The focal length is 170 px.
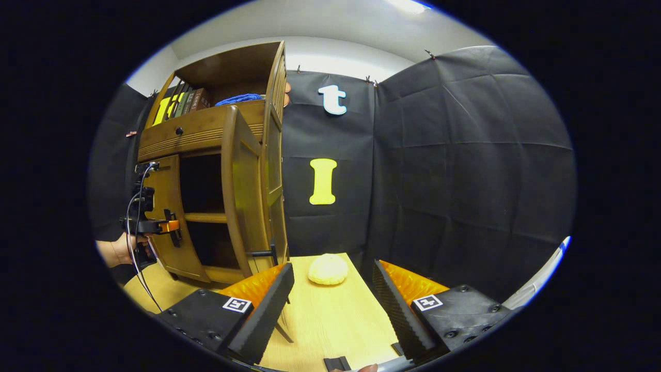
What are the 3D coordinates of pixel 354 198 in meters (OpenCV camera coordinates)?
(0.165, 0.071, 1.184)

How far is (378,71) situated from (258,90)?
44.24 inches

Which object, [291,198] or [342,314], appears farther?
[291,198]

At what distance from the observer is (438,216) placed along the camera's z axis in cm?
69.1

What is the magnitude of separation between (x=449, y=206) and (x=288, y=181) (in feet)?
3.048

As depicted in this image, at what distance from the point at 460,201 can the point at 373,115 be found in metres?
0.966

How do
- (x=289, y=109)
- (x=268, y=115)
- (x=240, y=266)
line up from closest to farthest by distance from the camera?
(x=240, y=266) → (x=268, y=115) → (x=289, y=109)

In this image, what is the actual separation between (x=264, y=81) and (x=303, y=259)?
1232 mm

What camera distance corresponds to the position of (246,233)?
184 mm

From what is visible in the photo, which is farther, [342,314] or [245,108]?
[342,314]

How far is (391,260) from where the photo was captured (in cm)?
101.0

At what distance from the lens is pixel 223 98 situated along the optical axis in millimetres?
681

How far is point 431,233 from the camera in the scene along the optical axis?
0.723 m

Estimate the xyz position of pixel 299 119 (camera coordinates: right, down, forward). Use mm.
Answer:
(-214, -534, 1001)

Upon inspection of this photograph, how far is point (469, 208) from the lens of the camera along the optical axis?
525mm

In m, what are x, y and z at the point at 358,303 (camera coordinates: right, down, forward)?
(0.104, 0.497, 0.491)

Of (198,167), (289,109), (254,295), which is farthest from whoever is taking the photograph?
(289,109)

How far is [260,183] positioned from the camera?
421 millimetres

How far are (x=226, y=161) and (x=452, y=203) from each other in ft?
2.689

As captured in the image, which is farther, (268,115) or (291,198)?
(291,198)

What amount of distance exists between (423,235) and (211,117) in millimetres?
1101

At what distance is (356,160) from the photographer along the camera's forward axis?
1.156 meters

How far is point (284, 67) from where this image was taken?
582 mm
